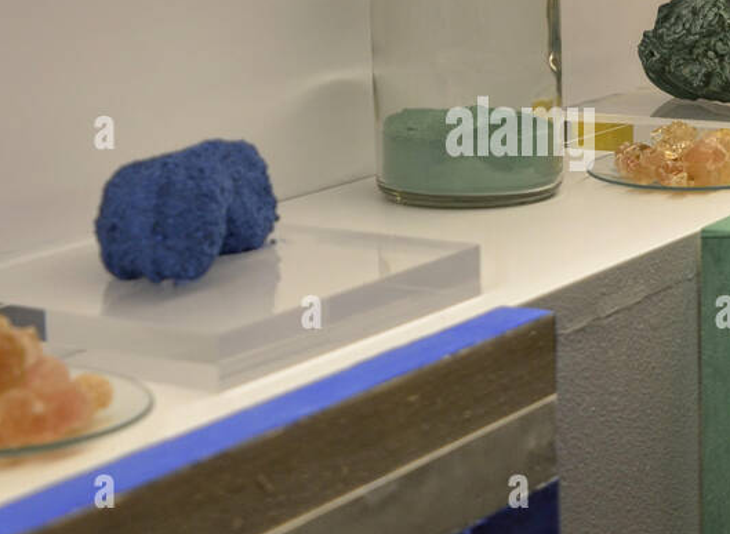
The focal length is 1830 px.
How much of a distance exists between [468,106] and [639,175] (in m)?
0.13

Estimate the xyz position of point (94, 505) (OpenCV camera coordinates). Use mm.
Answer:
(-98, 87, 681)

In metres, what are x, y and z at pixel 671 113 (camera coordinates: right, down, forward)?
(0.23, -0.12, 1.38)

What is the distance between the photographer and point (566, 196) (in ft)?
3.95

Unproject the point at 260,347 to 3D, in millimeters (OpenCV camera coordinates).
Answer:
(-47, 36, 843)

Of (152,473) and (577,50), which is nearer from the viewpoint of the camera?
(152,473)

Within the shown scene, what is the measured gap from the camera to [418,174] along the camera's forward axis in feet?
3.88

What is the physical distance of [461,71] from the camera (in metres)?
1.19

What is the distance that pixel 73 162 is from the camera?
1067mm

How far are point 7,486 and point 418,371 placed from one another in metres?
0.20

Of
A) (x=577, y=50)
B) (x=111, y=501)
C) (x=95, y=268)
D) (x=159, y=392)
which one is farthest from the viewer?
(x=577, y=50)

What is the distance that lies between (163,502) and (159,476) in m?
0.01

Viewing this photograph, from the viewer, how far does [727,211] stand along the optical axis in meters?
1.14

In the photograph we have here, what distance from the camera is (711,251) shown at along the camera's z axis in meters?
1.09

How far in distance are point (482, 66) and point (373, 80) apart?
0.09 meters

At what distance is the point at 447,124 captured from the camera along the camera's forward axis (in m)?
1.17

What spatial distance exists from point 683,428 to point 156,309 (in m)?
0.37

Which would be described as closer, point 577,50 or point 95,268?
point 95,268

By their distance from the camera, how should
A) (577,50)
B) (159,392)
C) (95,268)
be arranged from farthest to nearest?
(577,50)
(95,268)
(159,392)

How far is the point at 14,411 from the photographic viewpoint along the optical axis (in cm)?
74

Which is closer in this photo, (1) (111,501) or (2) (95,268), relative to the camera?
(1) (111,501)

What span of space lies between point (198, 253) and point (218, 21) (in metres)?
0.28

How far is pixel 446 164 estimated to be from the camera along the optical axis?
1167mm
